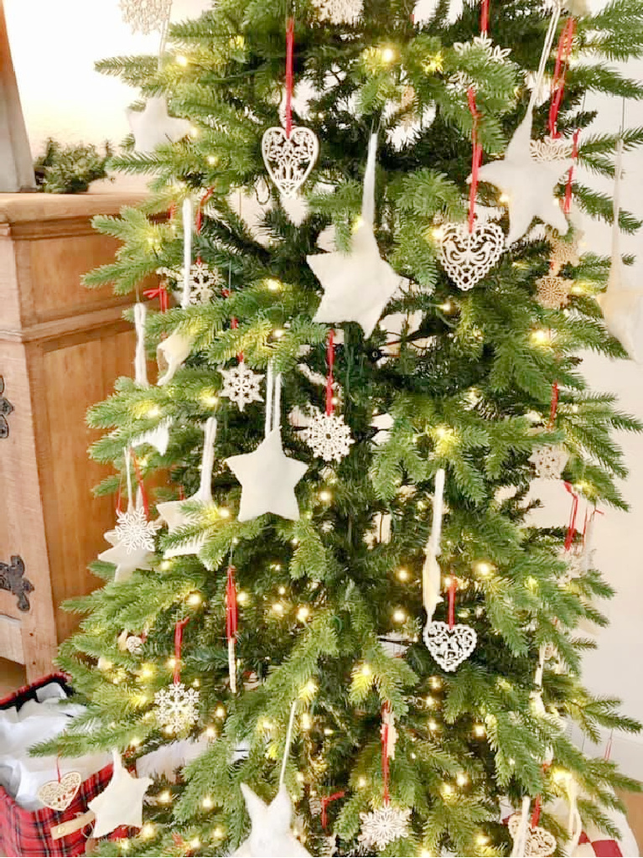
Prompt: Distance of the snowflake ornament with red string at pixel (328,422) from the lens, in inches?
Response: 43.3 in

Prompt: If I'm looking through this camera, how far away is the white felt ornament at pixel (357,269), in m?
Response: 1.019 m

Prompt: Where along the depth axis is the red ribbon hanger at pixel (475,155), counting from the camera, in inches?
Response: 39.9 in

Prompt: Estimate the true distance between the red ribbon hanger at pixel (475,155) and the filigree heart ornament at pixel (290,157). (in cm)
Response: 18.1 cm

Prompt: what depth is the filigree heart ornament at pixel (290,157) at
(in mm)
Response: 1052 mm

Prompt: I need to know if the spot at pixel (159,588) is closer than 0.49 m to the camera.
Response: no

